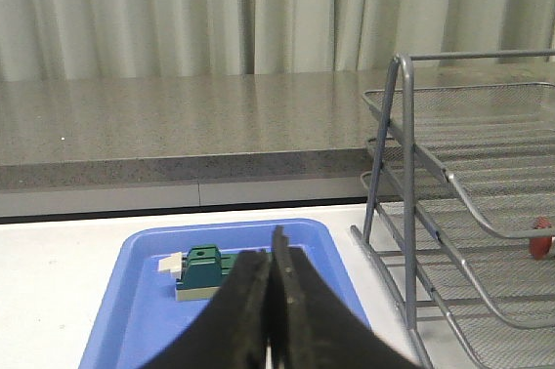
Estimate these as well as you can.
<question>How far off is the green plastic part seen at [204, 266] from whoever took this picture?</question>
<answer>531 millimetres</answer>
